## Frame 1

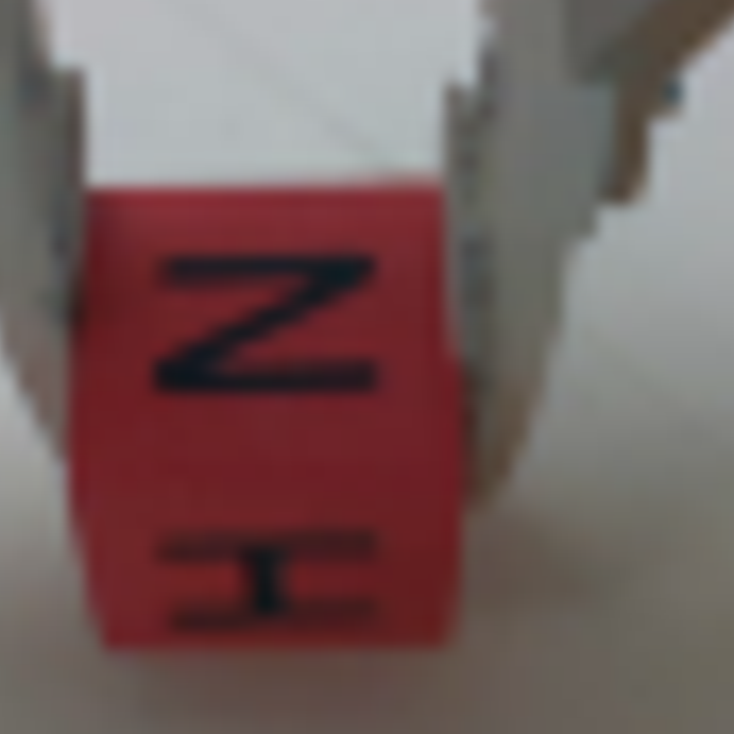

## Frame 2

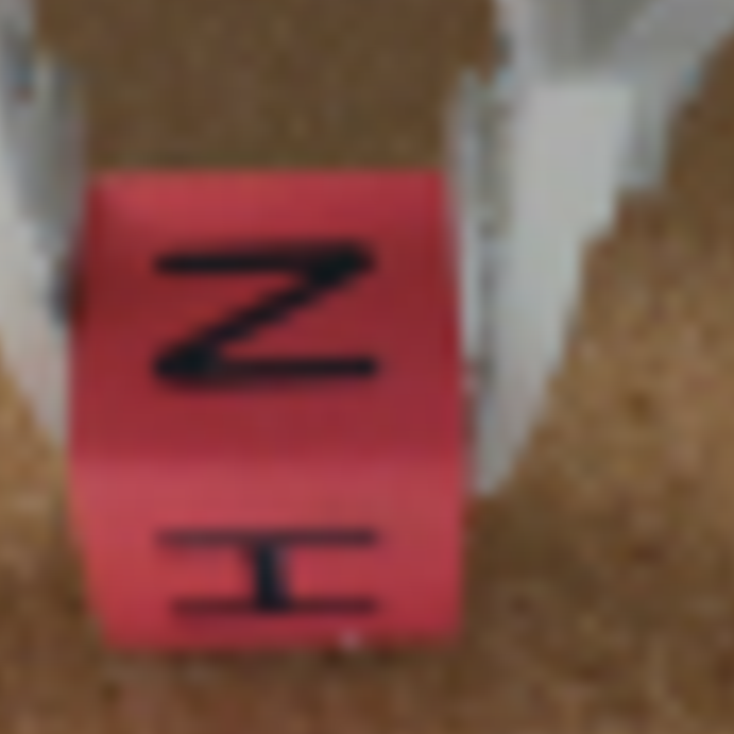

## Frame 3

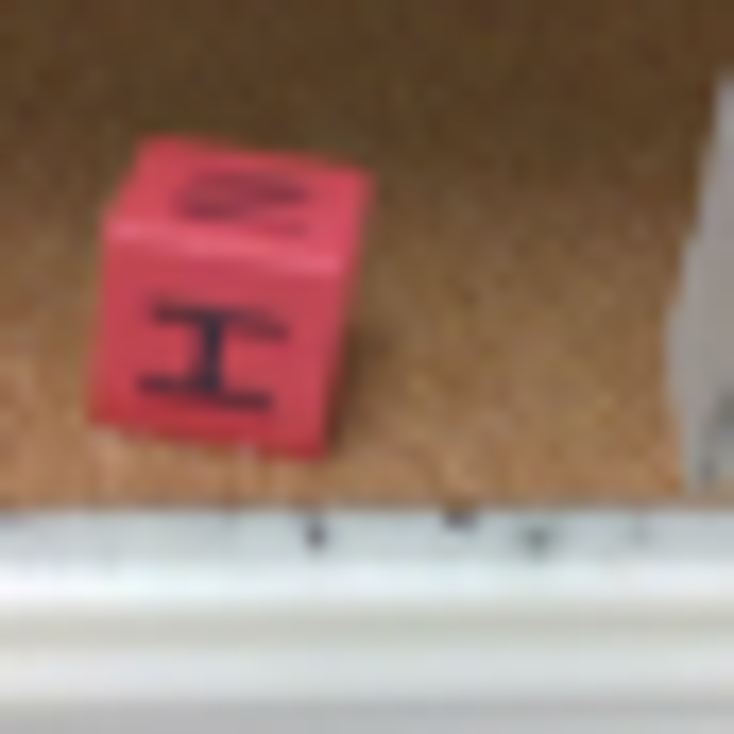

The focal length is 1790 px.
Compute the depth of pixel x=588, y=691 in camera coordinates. approximately 0.256m
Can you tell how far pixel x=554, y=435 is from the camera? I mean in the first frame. approximately 0.207m
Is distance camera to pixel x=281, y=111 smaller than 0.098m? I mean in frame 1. no
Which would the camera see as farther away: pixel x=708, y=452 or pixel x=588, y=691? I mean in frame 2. pixel x=708, y=452
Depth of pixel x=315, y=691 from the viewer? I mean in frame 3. approximately 0.249m
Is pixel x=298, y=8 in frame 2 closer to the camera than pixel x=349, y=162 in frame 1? no
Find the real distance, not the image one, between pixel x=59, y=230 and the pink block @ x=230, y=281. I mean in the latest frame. approximately 0.076m
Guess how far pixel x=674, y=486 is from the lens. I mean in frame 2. approximately 0.213m
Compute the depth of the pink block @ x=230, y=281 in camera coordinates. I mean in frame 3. approximately 0.257m
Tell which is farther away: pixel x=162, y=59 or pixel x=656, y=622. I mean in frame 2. pixel x=162, y=59
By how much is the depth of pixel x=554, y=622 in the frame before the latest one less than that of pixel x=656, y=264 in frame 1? 0.029m
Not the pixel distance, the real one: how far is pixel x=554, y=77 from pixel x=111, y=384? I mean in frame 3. approximately 0.178m
